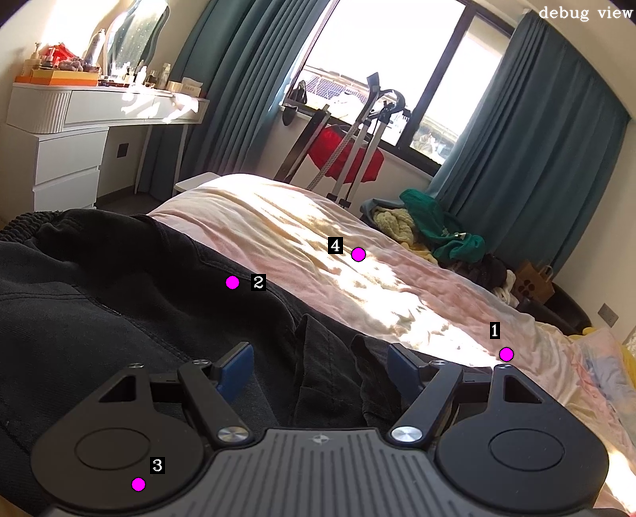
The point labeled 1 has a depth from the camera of 0.583 m.
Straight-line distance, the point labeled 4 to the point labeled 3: 0.604 m.
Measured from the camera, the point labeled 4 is 0.626 m away.
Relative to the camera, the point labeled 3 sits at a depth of 0.038 m.
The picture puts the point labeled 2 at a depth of 0.287 m.
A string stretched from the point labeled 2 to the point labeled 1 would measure 0.626 m.
